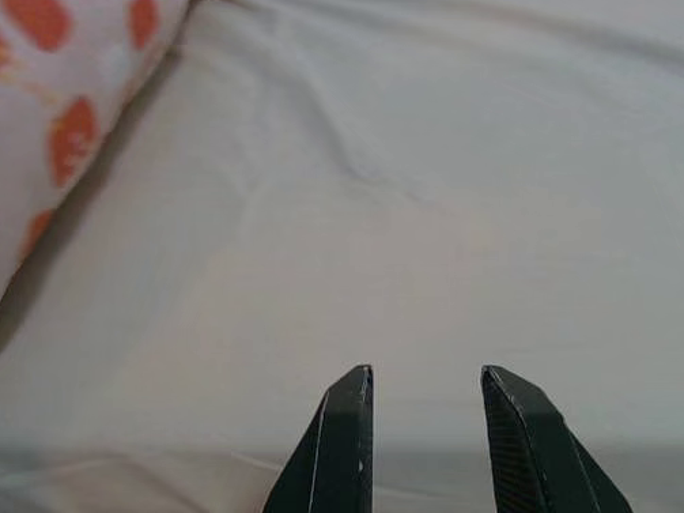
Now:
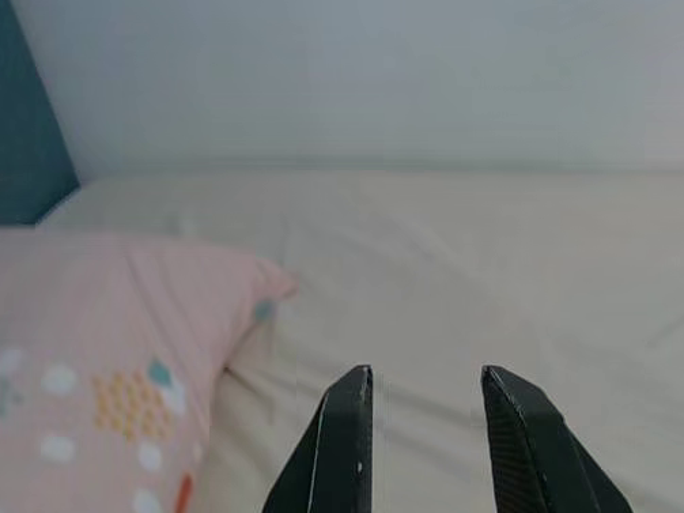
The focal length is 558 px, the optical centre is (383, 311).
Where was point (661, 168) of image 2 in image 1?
out of view
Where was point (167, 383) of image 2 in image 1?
out of view
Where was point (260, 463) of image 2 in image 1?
[258, 61]
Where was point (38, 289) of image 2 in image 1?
out of view
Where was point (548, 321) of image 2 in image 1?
out of view
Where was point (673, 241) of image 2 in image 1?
out of view
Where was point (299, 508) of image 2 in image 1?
on the gripper
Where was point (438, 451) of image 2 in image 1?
[478, 42]
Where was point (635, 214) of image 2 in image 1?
out of view
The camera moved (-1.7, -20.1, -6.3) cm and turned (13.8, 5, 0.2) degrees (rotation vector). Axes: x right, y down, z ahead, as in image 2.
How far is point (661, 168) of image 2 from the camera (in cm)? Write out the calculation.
In image 1: out of view, so can't triangulate
Estimated depth ≈ 93.8 cm
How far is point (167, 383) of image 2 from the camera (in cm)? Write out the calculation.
In image 1: out of view, so can't triangulate
Estimated depth ≈ 42.0 cm
